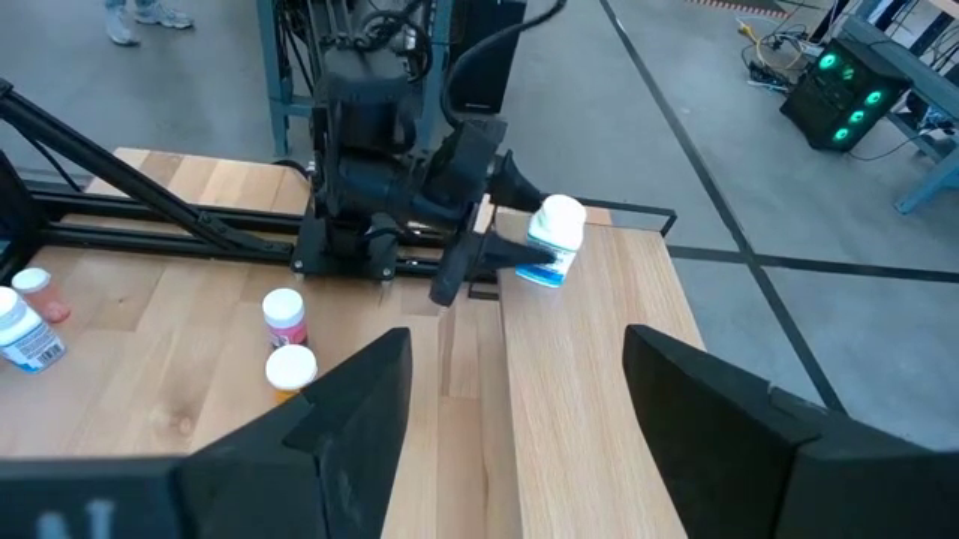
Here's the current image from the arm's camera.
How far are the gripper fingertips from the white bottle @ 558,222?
0.327 meters.

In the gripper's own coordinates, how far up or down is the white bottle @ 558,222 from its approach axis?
Down by 0.059 meters.

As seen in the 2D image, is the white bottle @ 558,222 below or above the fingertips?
Above.

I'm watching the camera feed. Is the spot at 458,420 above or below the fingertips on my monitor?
Below.

